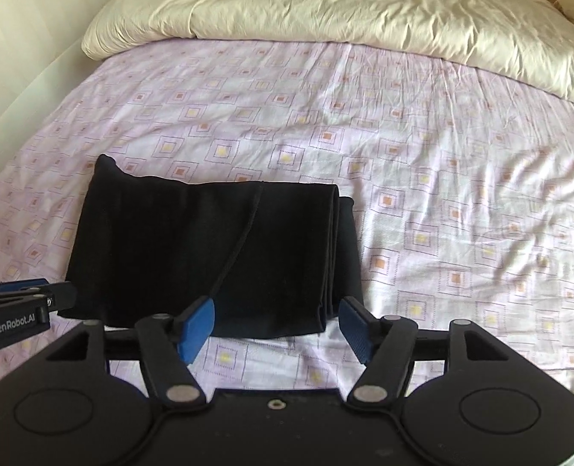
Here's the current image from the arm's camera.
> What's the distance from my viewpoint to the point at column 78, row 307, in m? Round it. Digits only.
0.28
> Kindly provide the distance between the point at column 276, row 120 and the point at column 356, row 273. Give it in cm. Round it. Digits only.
25
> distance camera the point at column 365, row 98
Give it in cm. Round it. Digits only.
44
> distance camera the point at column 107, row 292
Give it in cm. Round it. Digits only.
29
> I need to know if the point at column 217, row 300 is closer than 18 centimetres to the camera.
No.
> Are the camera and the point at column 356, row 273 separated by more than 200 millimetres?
Yes.
